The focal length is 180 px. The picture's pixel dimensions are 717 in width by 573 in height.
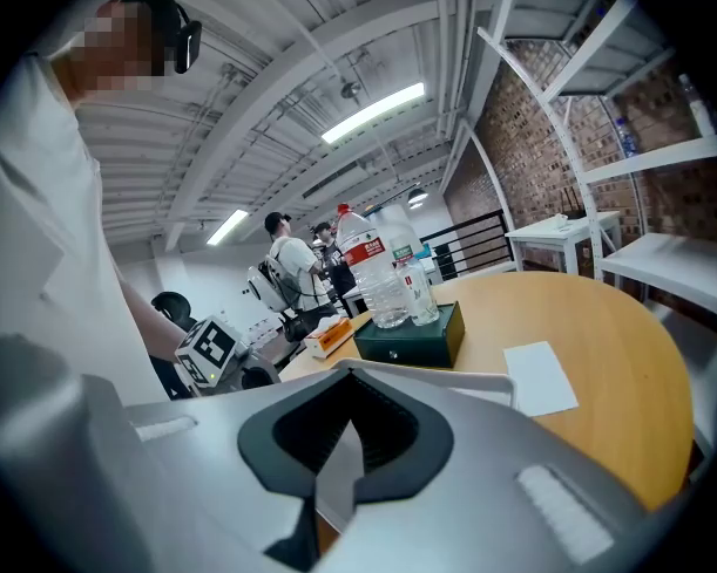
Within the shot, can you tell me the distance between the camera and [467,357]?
0.999 feet

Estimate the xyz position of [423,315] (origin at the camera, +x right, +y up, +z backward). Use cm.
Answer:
(13.9, -6.3, -36.8)

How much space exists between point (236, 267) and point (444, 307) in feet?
15.035

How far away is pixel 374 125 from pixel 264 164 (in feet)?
6.112

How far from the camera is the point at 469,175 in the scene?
113.41 inches

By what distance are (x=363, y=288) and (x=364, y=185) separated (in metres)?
4.302

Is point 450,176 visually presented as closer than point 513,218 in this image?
No

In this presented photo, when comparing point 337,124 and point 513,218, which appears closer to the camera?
point 337,124

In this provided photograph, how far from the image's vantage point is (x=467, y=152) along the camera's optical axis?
2.523 meters

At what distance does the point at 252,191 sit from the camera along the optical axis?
2.786 m

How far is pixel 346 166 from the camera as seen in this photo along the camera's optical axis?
3156 mm

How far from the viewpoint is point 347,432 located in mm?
234

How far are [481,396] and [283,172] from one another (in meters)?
3.638

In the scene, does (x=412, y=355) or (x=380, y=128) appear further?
(x=380, y=128)

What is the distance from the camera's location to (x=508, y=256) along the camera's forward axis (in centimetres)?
237.3

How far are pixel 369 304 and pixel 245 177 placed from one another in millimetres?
3200

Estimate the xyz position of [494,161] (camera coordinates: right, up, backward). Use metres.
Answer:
(2.060, 1.882, -1.948)

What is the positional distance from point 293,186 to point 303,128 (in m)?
1.337

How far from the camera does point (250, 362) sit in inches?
10.15

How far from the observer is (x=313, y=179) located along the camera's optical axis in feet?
9.522

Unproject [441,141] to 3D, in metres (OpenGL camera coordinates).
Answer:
(1.810, 3.124, -2.973)

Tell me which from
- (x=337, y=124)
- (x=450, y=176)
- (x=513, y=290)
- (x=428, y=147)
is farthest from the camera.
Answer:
(x=450, y=176)

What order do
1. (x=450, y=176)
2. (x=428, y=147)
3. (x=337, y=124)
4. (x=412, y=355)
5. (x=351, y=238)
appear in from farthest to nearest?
1. (x=450, y=176)
2. (x=428, y=147)
3. (x=337, y=124)
4. (x=351, y=238)
5. (x=412, y=355)
